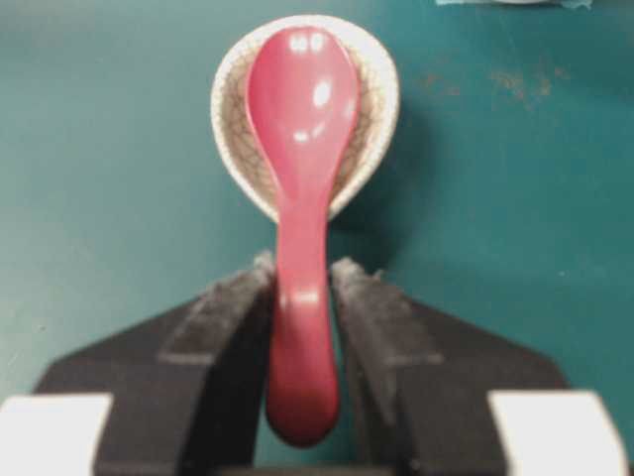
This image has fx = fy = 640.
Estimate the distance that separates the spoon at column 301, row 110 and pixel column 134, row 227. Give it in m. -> 0.074 m.
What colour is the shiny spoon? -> Pinkish red
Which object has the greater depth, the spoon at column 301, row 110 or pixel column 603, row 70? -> Pixel column 603, row 70.
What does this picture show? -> A gripper's dark jaws are on either side of the handle of a shiny spoon, with a crackle-patterned piece behind the spoon's bowl.
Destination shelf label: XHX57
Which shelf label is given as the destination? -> XHX57
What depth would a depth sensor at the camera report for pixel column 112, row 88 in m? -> 0.269 m.
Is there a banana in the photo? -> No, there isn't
